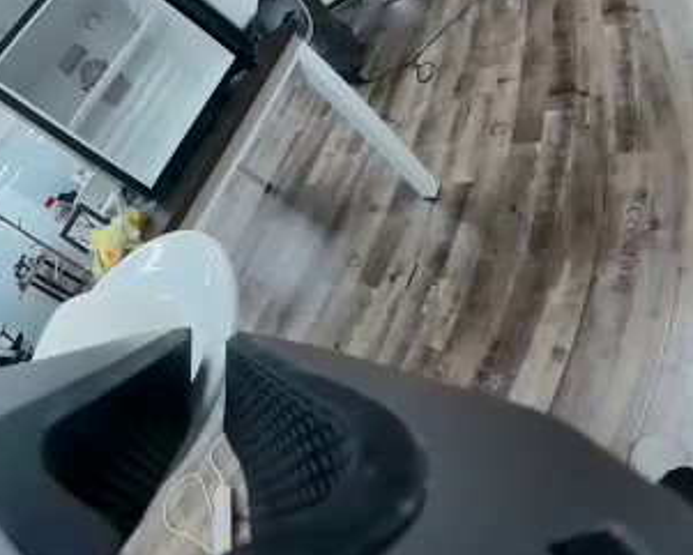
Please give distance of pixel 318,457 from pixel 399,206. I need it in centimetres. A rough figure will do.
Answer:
distance from pixel 318,457 to pixel 399,206 is roughly 131 centimetres
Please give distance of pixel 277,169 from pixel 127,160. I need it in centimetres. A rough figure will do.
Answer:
distance from pixel 277,169 to pixel 127,160 is roughly 135 centimetres
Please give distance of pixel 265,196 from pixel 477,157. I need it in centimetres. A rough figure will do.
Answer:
distance from pixel 265,196 to pixel 477,157 is roughly 122 centimetres
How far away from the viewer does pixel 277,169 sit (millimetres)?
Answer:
The camera is separated from pixel 277,169 by 2034 millimetres.
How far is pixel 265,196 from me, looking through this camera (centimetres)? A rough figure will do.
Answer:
Looking through the camera, pixel 265,196 is about 199 centimetres away.
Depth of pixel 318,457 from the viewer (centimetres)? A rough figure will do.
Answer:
Pixel 318,457 appears at a camera distance of 8 centimetres.
